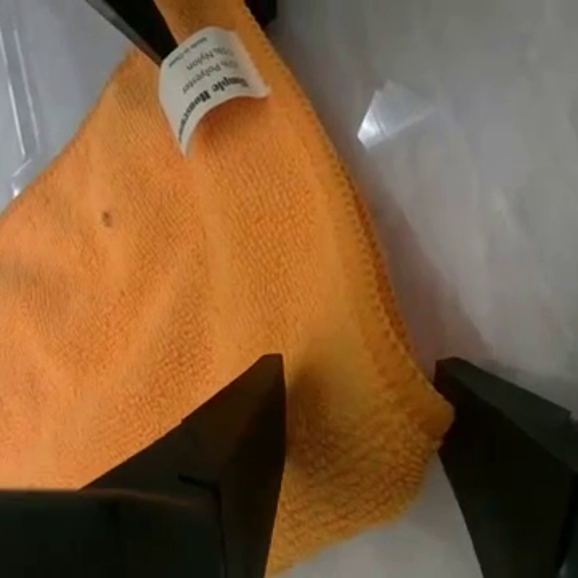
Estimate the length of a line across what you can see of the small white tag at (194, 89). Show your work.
Real span ~ 2.3 cm
Opposite edges: (165, 111), (247, 52)
Span in pixels = sqrt((247 - 165)**2 + (111 - 52)**2) = 101 px
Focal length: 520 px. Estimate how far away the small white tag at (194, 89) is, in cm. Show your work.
Distance from the camera = focal length * real span / span in pixels = 520 * 2.3 / 101 = 11.8 cm
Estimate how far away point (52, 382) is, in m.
0.152
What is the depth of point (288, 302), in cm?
11.0
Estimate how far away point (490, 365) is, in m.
0.099
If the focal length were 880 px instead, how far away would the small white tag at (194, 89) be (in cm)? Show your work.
Distance from the camera = focal length * real span / span in pixels = 880 * 2.3 / 101 = 20.0 cm
